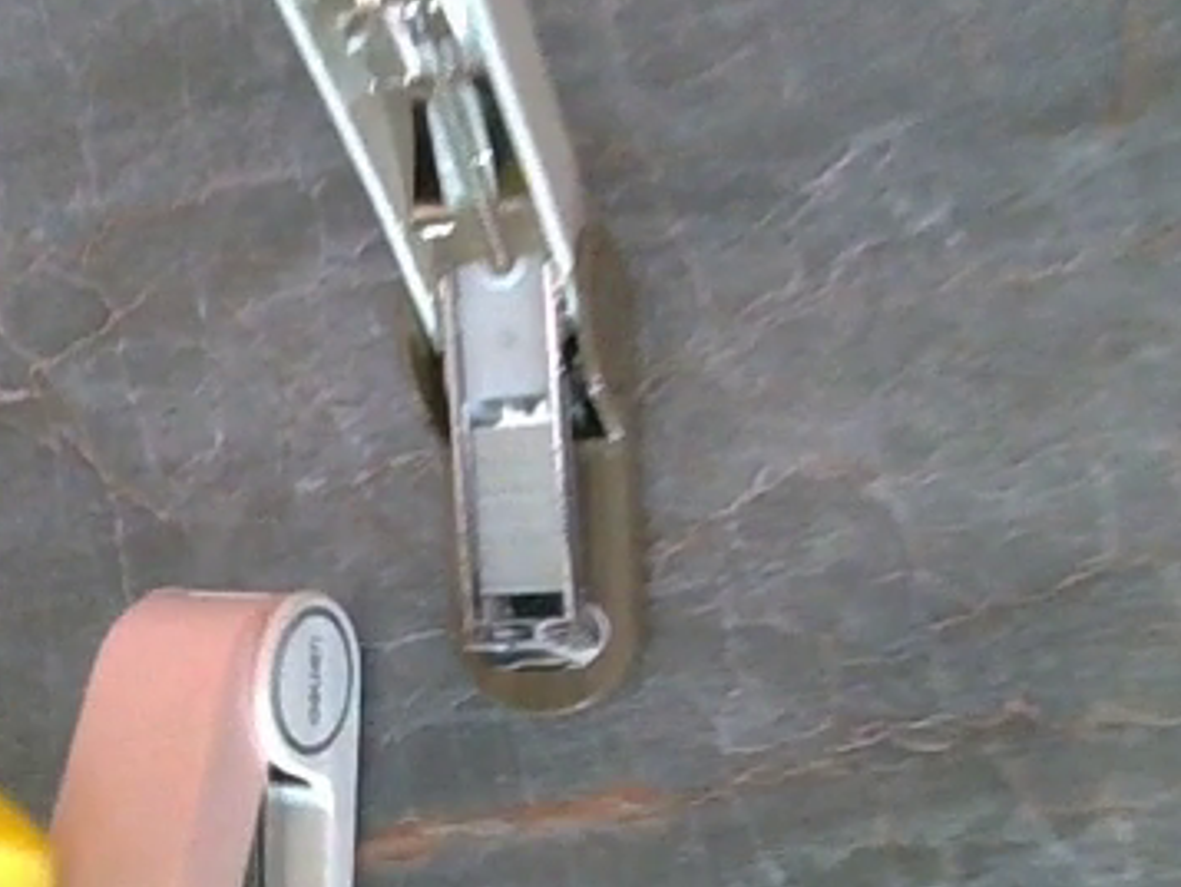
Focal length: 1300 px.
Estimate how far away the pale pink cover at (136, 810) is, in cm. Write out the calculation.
Real size ≈ 2.6 cm
Endpoints: (62, 793), (249, 836)
Apparent size = √((249 − 62)² + (836 − 793)²) = 192 px
Distance from the camera = focal length × real size / apparent size = 1300 × 2.6 / 192 = 17.6 cm
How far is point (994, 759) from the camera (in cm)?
16.6
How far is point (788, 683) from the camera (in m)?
0.18
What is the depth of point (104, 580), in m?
0.22
